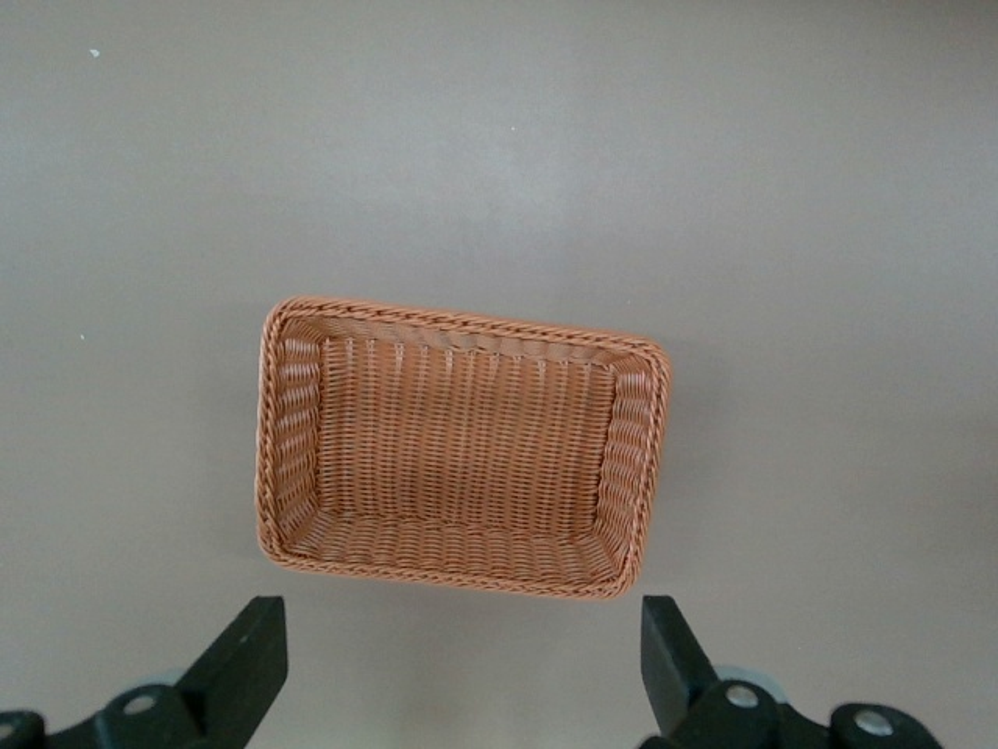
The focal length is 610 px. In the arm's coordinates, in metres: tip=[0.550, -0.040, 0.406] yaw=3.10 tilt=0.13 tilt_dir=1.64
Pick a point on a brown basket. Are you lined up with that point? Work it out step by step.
Brown basket: pixel (448, 448)
Where the gripper would land: (485, 353)
Gap right in the image ≈ -0.038 m
Gap up in the image ≈ -0.091 m
Image right, in the arm's axes = (cos(yaw), sin(yaw)) = (cos(3.10), sin(3.10)) = (-0.999, 0.042)
Image up, in the arm's axes = (-sin(yaw), cos(yaw)) = (-0.042, -0.999)
Move = gap right · image right + gap up · image up = -0.038 · (-0.999, 0.042) + (-0.091) · (-0.042, -0.999) = (0.042, 0.089) m
Target = tip + move = (0.550, -0.040) + (0.042, 0.089) = (0.592, 0.049) m
Length of the move = √(0.042² + 0.089²) = 0.098 m
Lined up (within 0.02 m)? 0.098 ≥ 0.02, so no
